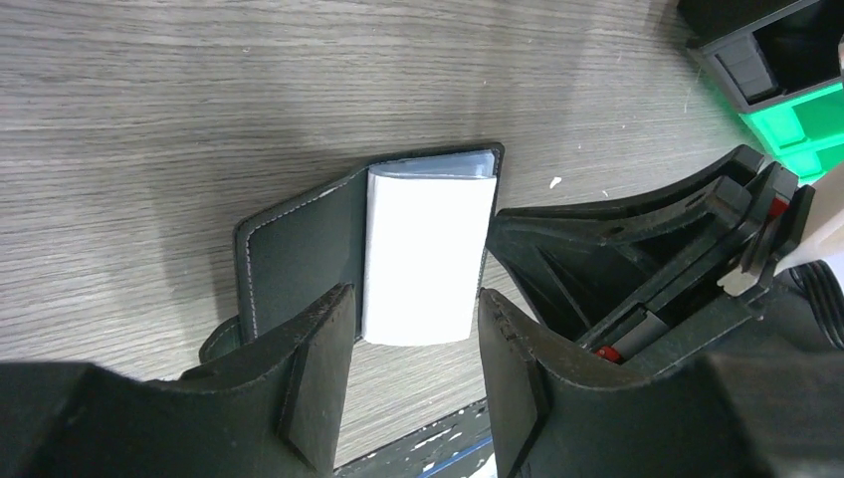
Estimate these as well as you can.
the pale whitish card at (x=426, y=254) lateral displacement from the jaws ... 0.5 centimeters to the right
sideways offset of the card holder at (x=297, y=239) from fingertips ... 5.2 centimeters to the left
jaw tips to the card holder at (x=297, y=239) forward along the tool axis ... 4.0 centimeters
viewer distance to the pale whitish card at (x=426, y=254) ... 21.6 centimeters
